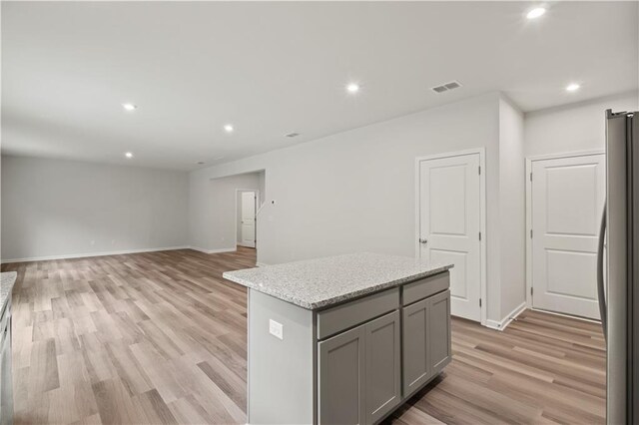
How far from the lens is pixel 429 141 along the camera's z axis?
392 centimetres

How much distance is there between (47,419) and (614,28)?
4.79 meters

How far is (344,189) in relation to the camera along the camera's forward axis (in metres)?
5.03

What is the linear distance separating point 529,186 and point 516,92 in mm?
1309

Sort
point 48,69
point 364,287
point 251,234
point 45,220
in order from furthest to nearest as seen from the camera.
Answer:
1. point 251,234
2. point 45,220
3. point 48,69
4. point 364,287

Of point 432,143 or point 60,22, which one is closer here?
point 60,22

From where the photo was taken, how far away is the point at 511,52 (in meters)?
2.56

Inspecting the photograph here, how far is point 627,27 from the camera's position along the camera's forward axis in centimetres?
222

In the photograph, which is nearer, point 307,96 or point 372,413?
point 372,413

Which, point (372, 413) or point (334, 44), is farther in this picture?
point (334, 44)

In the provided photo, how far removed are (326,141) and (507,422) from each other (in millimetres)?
4500

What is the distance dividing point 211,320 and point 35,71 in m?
3.11

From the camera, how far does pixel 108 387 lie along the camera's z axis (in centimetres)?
224

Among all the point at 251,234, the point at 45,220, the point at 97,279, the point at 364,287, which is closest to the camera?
the point at 364,287

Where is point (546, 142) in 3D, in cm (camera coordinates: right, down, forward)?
(297, -92, 390)

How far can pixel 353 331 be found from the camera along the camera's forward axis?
1591mm

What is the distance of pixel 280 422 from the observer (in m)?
1.60

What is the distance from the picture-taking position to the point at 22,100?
362cm

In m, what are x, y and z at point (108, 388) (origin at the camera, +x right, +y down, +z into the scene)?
(-1.58, 1.32, 2.23)

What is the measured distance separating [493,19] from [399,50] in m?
0.69

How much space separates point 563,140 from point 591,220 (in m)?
1.05

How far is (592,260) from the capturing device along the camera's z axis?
11.7 feet

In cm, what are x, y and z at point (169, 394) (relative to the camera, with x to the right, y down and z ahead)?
(-109, 132, 216)
